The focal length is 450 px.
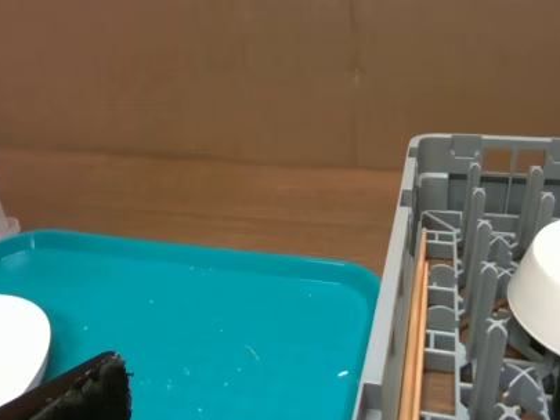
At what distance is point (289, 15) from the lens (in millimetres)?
561

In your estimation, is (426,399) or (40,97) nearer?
(426,399)

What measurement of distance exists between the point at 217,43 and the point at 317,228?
0.973 feet

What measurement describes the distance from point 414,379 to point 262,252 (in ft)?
0.788

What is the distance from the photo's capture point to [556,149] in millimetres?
394

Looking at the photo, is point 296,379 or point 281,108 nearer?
point 296,379

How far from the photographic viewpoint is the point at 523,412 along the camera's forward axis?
0.825 feet

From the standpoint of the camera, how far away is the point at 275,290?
40.2 centimetres

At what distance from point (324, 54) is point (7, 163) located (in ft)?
1.767

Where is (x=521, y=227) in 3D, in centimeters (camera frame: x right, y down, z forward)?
(22.7, 1.6, 39.5)

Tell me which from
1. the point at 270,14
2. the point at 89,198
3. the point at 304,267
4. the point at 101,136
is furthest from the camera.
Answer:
the point at 101,136

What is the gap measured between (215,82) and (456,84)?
326mm

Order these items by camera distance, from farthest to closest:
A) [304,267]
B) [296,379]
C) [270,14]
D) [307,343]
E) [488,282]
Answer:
[270,14] > [304,267] > [307,343] > [296,379] > [488,282]

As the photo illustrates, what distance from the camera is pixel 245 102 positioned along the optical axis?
639mm

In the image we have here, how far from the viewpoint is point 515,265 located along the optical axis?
0.373 metres

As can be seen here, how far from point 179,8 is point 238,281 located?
39.0cm

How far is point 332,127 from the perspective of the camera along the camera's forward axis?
2.005ft

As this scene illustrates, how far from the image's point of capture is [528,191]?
1.282ft

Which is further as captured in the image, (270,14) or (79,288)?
(270,14)

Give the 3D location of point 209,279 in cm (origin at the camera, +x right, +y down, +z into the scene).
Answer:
(-6.3, 6.4, 42.6)

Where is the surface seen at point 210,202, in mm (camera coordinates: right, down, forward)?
(-84, -9, 577)

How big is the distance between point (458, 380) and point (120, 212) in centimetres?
44.5

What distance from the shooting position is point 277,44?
58.4 centimetres
